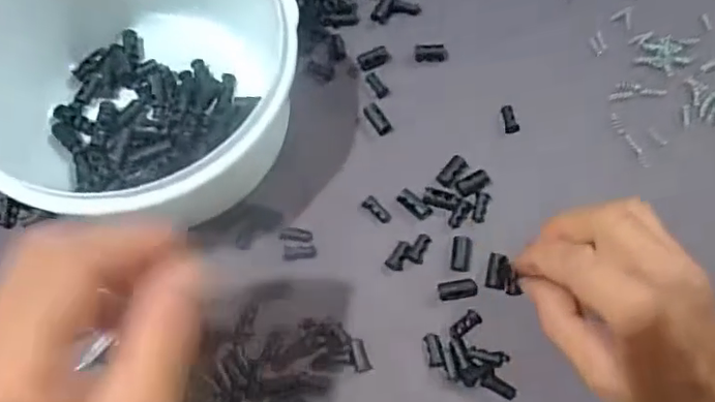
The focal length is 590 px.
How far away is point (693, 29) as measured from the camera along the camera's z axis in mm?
364

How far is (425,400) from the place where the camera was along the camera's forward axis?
299mm

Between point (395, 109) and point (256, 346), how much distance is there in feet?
0.521

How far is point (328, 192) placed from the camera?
33.7 centimetres

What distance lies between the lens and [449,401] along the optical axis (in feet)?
0.975

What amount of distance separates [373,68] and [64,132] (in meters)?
0.183

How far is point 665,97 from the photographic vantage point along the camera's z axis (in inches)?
13.84

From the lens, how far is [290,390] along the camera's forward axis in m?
0.300

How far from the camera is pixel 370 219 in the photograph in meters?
0.330

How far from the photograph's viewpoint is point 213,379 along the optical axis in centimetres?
29.7

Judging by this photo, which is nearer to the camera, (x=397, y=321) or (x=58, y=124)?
(x=397, y=321)

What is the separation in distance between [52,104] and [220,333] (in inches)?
6.56

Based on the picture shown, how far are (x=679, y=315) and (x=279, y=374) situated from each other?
187mm

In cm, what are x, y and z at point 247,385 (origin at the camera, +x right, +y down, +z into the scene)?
(-5.5, 9.3, 29.9)

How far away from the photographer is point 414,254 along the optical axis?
1.049 ft

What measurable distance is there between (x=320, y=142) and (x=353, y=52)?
0.064 meters

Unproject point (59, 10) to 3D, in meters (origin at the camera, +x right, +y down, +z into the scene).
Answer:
(-0.166, -0.106, 0.339)

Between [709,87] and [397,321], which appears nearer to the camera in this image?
[397,321]

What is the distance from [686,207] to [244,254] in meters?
0.252

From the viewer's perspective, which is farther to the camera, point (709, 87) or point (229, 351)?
point (709, 87)

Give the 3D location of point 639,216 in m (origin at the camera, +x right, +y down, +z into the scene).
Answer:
(0.129, 0.007, 0.266)
